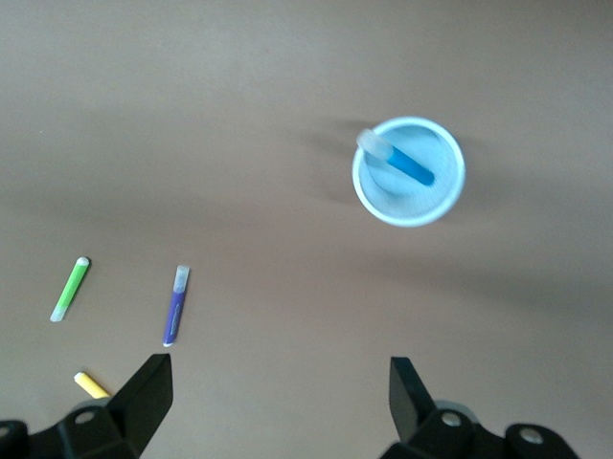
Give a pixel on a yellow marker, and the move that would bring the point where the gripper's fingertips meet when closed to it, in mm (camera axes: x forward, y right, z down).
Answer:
(92, 385), offset (428, -338, 190)

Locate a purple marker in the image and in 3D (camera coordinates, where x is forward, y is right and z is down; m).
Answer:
(174, 305), at (0.510, -0.185, 0.103)

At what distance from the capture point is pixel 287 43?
0.387 m

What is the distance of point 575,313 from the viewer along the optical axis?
1.324 ft

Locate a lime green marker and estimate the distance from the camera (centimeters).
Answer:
(70,290), 54.4 centimeters

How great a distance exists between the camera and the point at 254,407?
0.542 metres

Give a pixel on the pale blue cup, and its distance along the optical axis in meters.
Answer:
[442, 196], 0.328 meters

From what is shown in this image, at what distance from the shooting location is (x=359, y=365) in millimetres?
482

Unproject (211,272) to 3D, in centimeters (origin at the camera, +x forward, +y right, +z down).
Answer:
(48.8, -12.9, 5.4)

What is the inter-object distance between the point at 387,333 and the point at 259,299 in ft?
0.553

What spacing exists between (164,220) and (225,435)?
1.147ft

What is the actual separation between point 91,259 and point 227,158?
10.39 inches

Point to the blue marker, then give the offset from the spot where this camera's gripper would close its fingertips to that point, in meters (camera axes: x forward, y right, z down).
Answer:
(407,165), offset (0.160, 0.097, -0.117)

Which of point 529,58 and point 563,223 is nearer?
point 529,58

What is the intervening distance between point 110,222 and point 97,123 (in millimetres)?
129

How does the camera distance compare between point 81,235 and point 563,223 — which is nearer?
point 563,223

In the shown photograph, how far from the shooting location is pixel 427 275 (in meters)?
0.427

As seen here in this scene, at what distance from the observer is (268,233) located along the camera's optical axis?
454 mm

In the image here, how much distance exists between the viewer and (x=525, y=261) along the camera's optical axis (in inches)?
15.69

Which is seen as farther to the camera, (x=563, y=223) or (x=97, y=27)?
(x=97, y=27)

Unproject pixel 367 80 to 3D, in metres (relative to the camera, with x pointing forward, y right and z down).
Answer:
(0.380, 0.060, -0.155)

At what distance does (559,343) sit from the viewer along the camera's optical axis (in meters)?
0.417
